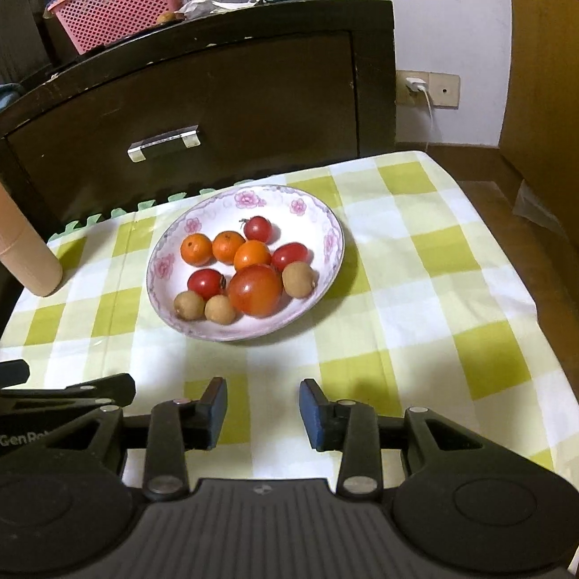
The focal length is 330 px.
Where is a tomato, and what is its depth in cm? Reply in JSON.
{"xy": [255, 286], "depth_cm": 25.0}
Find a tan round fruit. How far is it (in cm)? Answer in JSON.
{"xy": [297, 276], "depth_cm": 25.5}
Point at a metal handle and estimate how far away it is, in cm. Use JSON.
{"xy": [181, 139], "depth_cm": 32.9}
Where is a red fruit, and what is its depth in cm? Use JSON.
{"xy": [287, 254], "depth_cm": 27.7}
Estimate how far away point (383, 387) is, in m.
0.226
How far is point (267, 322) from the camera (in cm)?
26.2
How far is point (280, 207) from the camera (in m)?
0.327
